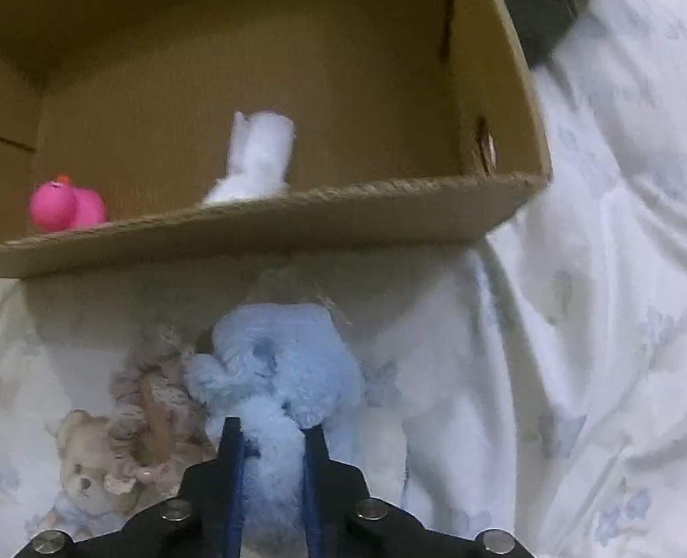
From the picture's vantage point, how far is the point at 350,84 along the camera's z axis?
7.70 inches

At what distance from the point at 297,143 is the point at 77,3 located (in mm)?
183

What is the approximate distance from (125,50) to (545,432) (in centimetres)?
31.8

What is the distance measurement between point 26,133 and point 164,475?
25.5 centimetres

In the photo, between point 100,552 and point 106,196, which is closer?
point 100,552

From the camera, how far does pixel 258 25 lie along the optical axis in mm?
207

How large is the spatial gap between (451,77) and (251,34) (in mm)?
118

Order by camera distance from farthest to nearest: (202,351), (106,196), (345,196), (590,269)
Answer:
(106,196) → (202,351) → (590,269) → (345,196)

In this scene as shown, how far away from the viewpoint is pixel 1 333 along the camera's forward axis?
201mm

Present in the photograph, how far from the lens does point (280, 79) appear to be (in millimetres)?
201

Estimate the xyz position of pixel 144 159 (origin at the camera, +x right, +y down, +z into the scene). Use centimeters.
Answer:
(-11.0, -7.1, 20.9)

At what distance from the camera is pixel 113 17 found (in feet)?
0.685

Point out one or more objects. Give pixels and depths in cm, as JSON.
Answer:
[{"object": "blue fluffy toy", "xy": [282, 359], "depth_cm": 11.6}]

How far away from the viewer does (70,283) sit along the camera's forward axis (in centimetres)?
20.3

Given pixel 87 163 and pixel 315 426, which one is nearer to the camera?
pixel 315 426

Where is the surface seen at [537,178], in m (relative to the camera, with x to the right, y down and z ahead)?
(0.045, -0.024, 0.085)

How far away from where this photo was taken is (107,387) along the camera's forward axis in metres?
0.180

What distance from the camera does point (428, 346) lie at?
0.551 feet
